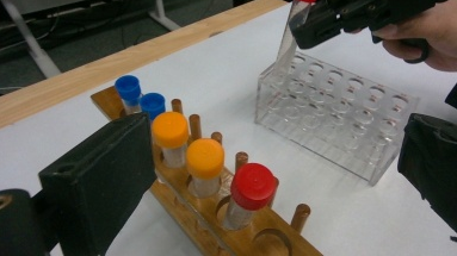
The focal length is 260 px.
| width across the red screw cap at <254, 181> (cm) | 1.8 |
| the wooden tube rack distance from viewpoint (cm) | 15.2 |
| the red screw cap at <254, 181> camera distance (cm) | 12.1 |
